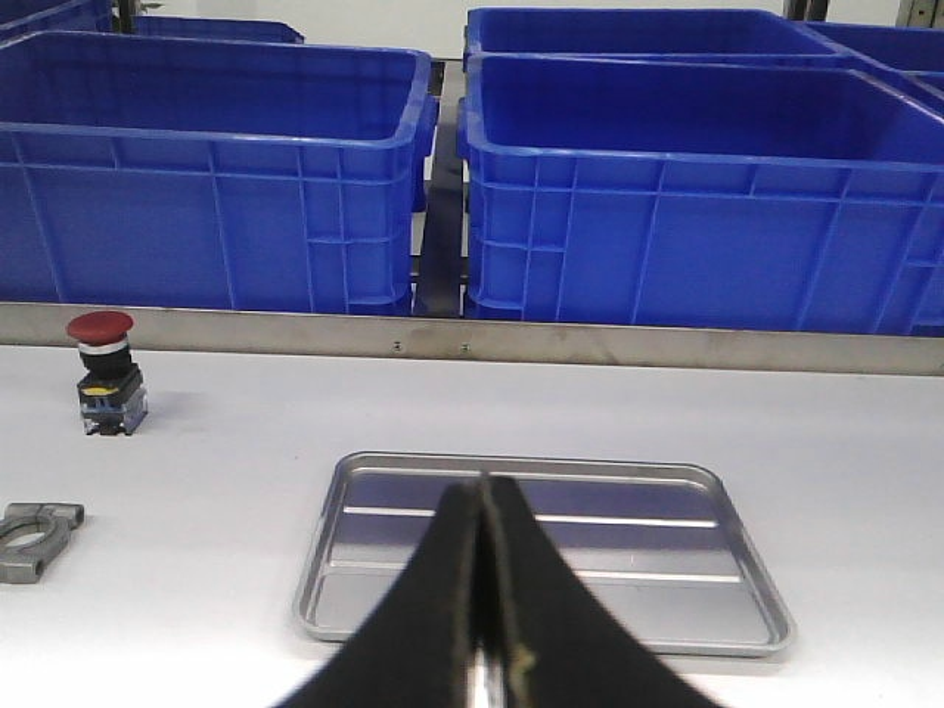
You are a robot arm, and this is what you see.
Distance from the claw tips to the tray at column 654, row 537 is estimated at 32 cm.
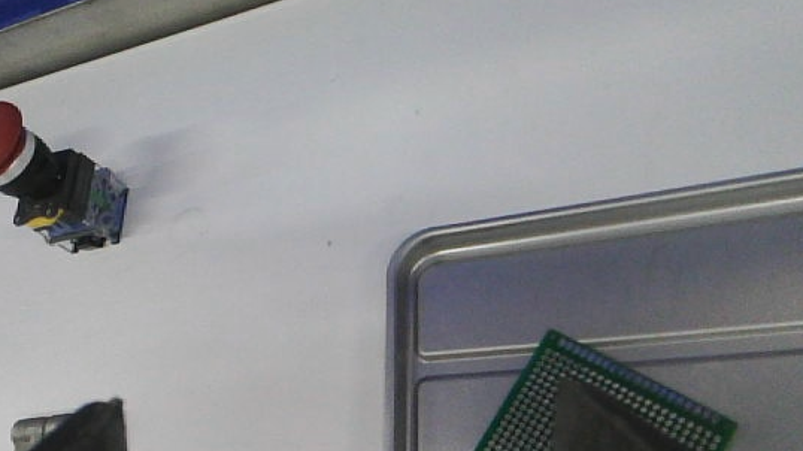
Distance from the claw tips to the tray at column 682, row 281 is estimated at 17 cm.
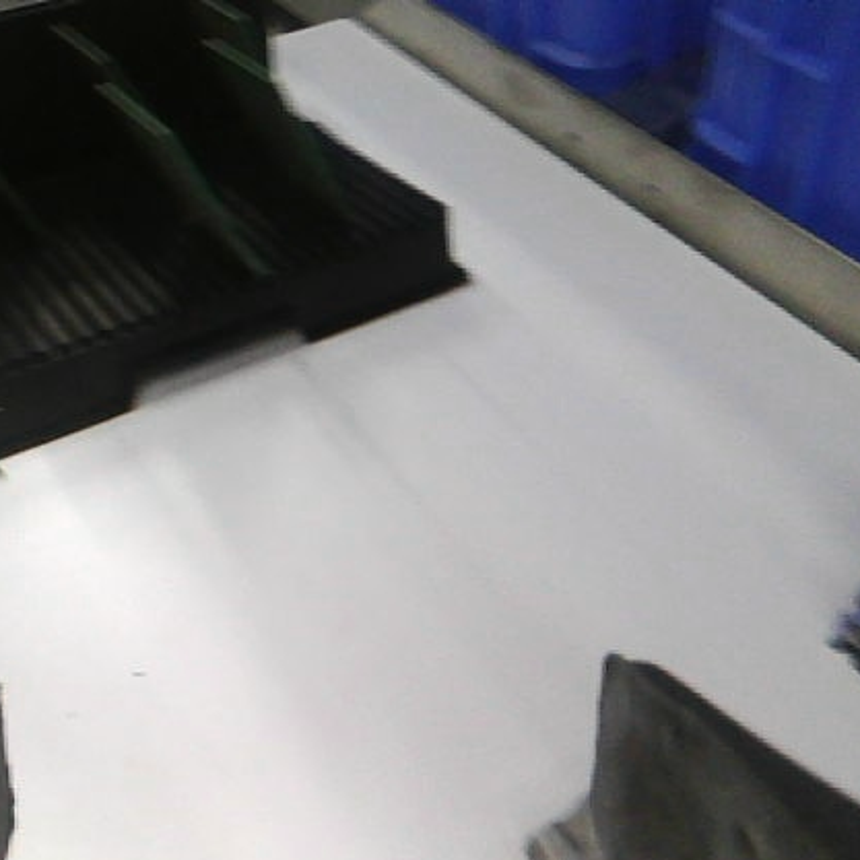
Distance from the claw tips to the small blue bin at column 821, row 114 is estimated at 42 cm.
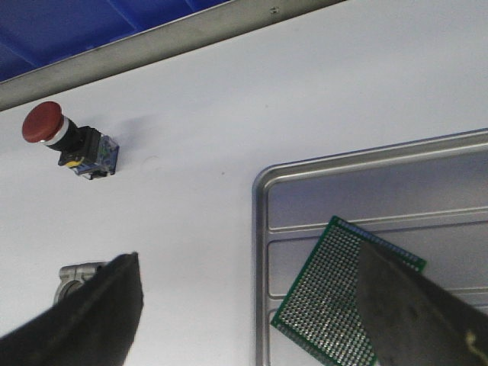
Distance from the claw tips to the tray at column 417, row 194 is estimated at 16 cm.
